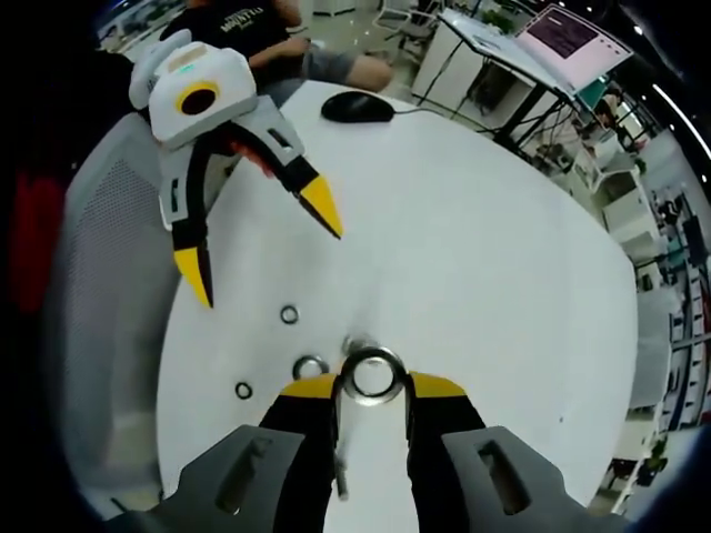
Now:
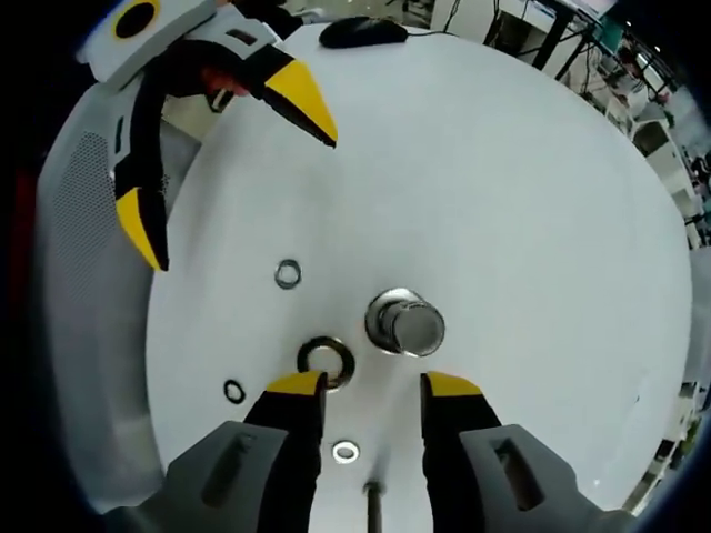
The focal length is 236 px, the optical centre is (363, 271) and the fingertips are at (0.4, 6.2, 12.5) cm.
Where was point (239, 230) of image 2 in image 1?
[253, 276]
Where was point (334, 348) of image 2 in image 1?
[319, 363]
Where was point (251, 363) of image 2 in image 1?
[259, 371]
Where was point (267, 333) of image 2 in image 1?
[272, 351]
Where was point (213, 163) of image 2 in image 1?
[230, 214]
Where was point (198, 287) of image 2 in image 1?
[217, 314]
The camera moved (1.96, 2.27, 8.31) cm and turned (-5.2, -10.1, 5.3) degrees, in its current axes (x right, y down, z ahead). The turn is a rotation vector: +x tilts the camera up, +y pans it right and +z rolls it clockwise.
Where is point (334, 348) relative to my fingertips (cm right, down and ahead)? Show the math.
In image 1: (319, 363)
Lens distortion: too large to triangulate
Depth by eye ≈ 13.6 cm
Right of the camera ≈ -1.7 cm
Down from the camera ≈ 4.6 cm
From the fingertips = (right, down, depth) − fingertips = (-1.7, 4.6, 13.6) − (0.4, 6.2, 12.5) = (-2.1, -1.6, 1.1) cm
Between the fingers? maybe
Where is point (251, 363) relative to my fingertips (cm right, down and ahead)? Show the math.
In image 1: (259, 371)
Lens distortion: significant, but it mostly cancels in the depth
With the camera's turn undone = (259, 371) rotated by (5.2, 10.1, -5.3) degrees = (316, 348)
Disparity in x = 316 − 251 = 65 px
Pixels from centre = 316 − 363 = -47 px
Depth = (focal length × move right − pixels from centre × move ahead) ÷ disparity = (236 × 1.96 − (-47) × 8.31) ÷ 65 = (462.56 − (-390.57)) ÷ 65 = 853.13 ÷ 65 = 13.1 cm
Right of the camera ≈ -7.2 cm
Down from the camera ≈ 5.9 cm
From the fingertips = (right, down, depth) − fingertips = (-7.2, 5.9, 13.1) − (0.4, 6.2, 12.5) = (-7.6, -0.3, 0.6) cm
Between the fingers? no
